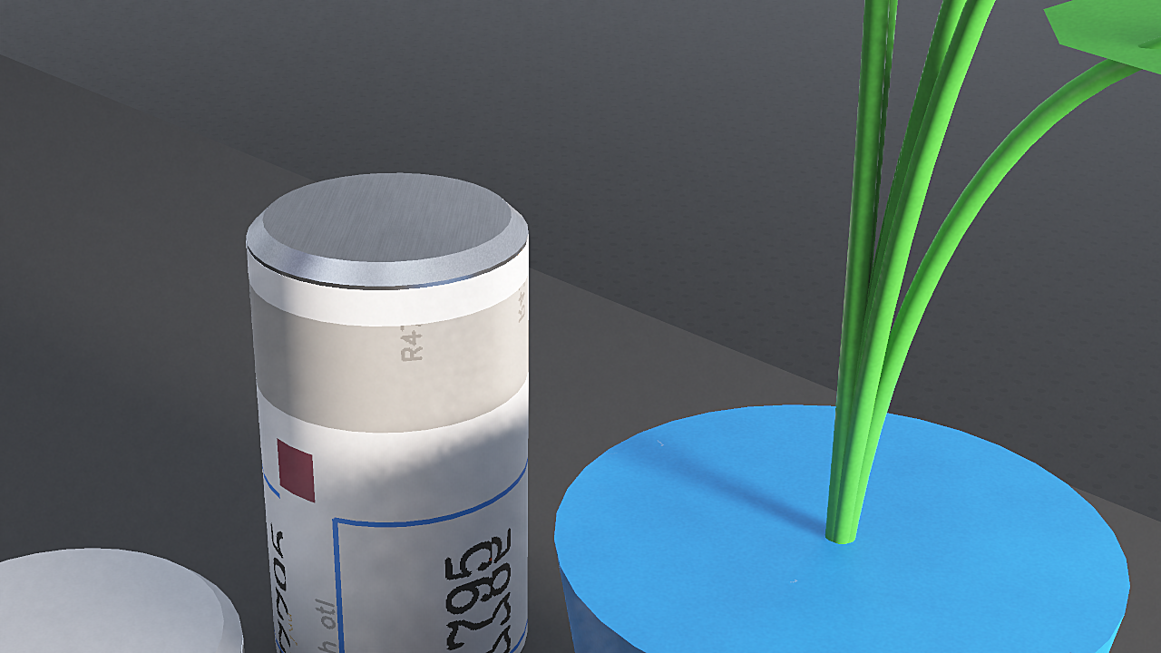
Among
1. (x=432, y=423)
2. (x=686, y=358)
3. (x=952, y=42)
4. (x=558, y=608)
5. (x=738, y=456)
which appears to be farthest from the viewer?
(x=686, y=358)

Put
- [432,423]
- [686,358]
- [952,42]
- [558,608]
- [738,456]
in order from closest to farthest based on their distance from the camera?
[952,42] < [738,456] < [432,423] < [558,608] < [686,358]

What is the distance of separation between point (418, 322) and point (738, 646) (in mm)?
120

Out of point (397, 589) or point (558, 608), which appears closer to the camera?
point (397, 589)

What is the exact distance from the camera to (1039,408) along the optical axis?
7.970 feet

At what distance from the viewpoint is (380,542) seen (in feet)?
1.285

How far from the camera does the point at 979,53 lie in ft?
13.681

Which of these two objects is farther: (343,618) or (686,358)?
(686,358)

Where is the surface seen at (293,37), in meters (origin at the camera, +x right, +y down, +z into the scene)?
(-0.720, -0.724, 4.195)

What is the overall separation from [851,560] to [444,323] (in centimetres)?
11.1

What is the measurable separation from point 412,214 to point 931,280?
0.147m

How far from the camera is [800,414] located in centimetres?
36.1

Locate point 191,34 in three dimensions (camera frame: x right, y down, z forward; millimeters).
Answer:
(-978, -736, 4210)

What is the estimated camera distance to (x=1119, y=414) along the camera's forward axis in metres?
2.415

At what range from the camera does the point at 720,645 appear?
28.4cm

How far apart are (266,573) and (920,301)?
24.8 cm

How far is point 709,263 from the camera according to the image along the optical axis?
114.38 inches

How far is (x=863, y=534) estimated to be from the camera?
1.039ft

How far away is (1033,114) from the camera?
269 millimetres

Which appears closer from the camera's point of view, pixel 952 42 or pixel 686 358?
pixel 952 42

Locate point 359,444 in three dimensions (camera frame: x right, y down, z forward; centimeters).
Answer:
(-5.0, 2.7, 38.1)

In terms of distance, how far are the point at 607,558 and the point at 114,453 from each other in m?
0.274
